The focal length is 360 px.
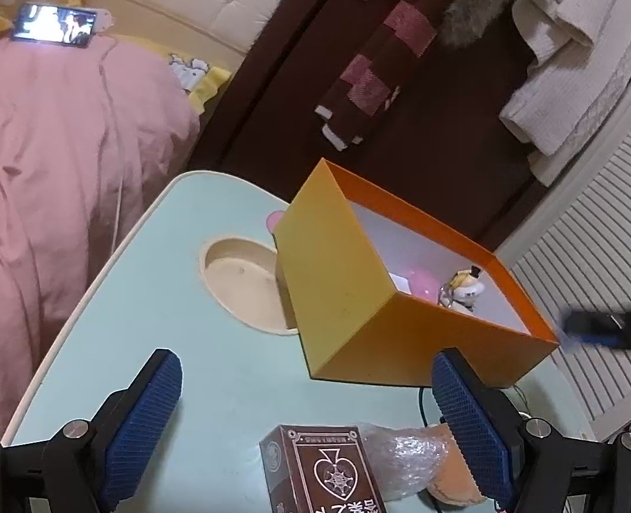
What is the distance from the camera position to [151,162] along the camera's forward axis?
16.94 inches

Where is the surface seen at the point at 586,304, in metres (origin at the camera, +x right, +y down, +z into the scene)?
(0.600, 0.107, 0.636)

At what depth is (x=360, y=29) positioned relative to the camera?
0.62 metres

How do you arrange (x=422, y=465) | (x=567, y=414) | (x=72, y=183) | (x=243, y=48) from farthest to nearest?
(x=243, y=48) > (x=567, y=414) > (x=72, y=183) > (x=422, y=465)

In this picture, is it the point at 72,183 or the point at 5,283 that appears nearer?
the point at 5,283

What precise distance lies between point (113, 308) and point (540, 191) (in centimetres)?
98.2

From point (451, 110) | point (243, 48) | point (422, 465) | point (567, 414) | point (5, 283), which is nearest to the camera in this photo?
point (422, 465)

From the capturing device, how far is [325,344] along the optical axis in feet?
0.57

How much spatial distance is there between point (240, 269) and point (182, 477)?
0.443 ft

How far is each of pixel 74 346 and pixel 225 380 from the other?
65 mm

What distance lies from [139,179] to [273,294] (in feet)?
0.90

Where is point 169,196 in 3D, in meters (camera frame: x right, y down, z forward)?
(-0.093, -0.038, 0.217)

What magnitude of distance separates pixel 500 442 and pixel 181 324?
13.5cm

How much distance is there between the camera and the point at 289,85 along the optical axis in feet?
2.25

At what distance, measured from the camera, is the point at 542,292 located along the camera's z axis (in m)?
0.77

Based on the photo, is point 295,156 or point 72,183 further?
point 295,156

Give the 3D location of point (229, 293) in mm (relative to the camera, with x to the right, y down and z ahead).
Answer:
(-47, 20, 195)

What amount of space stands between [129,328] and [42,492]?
9.0cm

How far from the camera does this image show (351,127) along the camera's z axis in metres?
0.66

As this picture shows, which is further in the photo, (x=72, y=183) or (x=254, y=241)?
(x=72, y=183)

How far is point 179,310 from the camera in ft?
0.52

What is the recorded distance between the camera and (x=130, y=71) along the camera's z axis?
45.8cm

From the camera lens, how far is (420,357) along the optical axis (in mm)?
189
